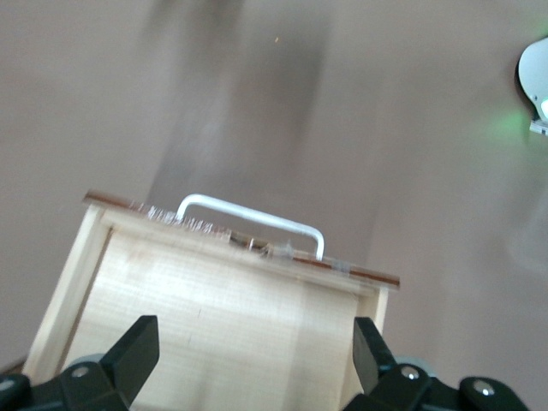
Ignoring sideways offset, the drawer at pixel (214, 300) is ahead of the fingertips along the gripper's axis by 197 mm.
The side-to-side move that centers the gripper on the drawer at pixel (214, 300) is 59 mm left.
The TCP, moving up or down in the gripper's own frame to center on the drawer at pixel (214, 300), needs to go 55 mm down.
